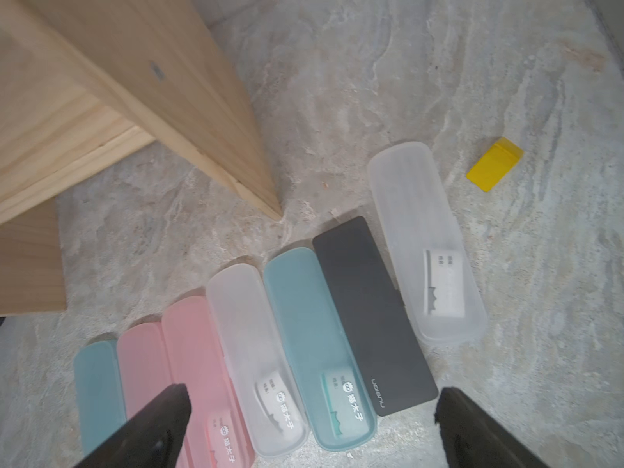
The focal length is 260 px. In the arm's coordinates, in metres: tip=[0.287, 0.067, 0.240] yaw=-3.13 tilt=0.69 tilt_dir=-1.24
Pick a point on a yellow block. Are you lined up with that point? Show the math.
Yellow block: pixel (495, 163)
Where the gripper would land if it went straight down: (360, 331)
Offset right in the image: about 0.151 m
Offset up in the image: about 0.171 m
Image right, in the arm's axes = (cos(yaw), sin(yaw)) = (cos(-3.13), sin(-3.13)) = (-1.000, -0.012)
Image up, in the arm's axes = (-sin(yaw), cos(yaw)) = (0.012, -1.000)
Move = offset right * image right + offset up * image up = 0.151 * (-1.000, -0.012) + 0.171 * (0.012, -1.000) = (-0.149, -0.173) m
Goal = tip + move = (0.287, 0.067) + (-0.149, -0.173) = (0.138, -0.106) m
Length of the move = sqrt((-0.149)^2 + (-0.173)^2) = 0.228 m
Lined up (within 0.02 m)? 0.228 >= 0.02, so no
